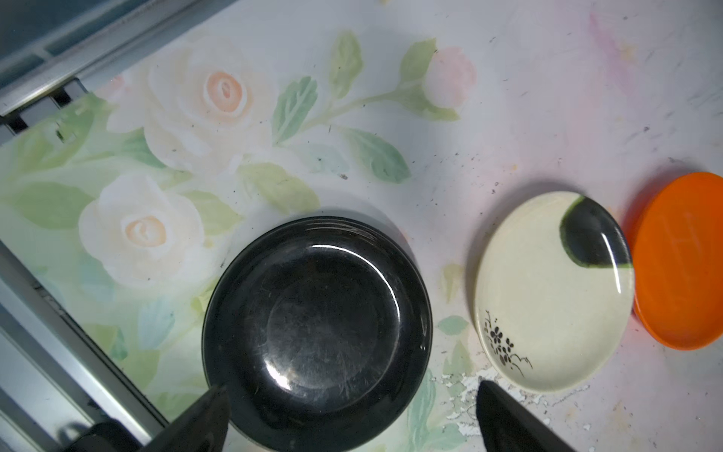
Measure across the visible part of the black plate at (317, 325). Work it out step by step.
Actual span ≈ 15.4 cm
Opposite edges: (202, 337), (431, 331)
Span in the image = sqrt((431 - 202)^2 + (337 - 331)^2) = 229 px
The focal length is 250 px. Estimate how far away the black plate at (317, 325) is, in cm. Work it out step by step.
Depth = focal length * actual span / span in the image = 250 * 15.4 / 229 = 16.8 cm
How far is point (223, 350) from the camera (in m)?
0.162
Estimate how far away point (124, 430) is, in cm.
16.1
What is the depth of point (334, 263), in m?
0.181
